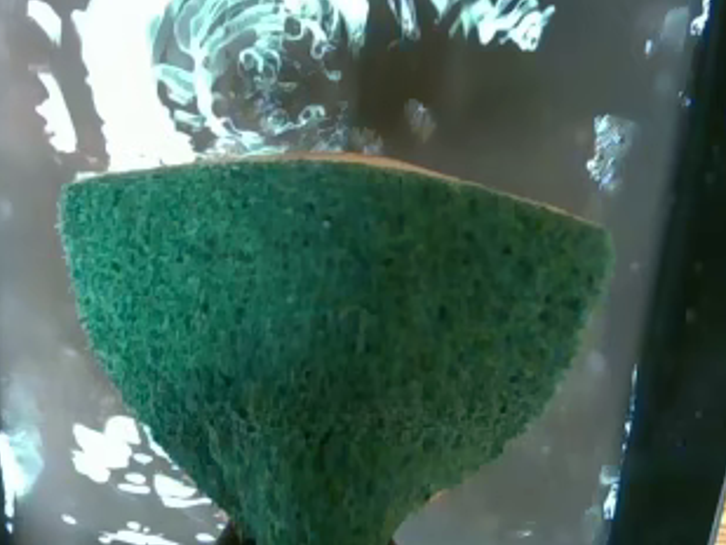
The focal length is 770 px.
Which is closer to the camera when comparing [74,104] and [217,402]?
[217,402]

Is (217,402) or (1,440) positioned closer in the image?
(217,402)

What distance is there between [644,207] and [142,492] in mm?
153

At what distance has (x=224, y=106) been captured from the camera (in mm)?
175

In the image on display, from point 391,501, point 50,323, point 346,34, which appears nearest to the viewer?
point 391,501

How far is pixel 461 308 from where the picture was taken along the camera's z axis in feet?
0.257

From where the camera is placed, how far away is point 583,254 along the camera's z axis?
87 mm

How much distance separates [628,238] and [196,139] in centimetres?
10.4

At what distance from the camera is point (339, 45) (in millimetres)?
170

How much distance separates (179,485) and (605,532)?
0.386ft

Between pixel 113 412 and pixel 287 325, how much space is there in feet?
0.487

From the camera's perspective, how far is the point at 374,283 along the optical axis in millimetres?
75

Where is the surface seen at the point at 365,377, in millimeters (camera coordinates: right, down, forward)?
(0, 10, 74)

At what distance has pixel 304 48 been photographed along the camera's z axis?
17.0 cm

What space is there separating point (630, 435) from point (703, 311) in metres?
0.045

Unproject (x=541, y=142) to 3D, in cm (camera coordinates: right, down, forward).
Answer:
(4.0, -3.0, 17.6)

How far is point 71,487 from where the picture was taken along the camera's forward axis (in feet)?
0.700

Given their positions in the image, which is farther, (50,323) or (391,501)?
(50,323)

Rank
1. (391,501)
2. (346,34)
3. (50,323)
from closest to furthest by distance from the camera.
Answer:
(391,501) → (346,34) → (50,323)

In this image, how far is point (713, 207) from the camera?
0.167 m

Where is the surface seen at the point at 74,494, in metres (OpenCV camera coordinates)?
(-0.084, 0.064, 0.214)

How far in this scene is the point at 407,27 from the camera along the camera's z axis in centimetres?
16.8
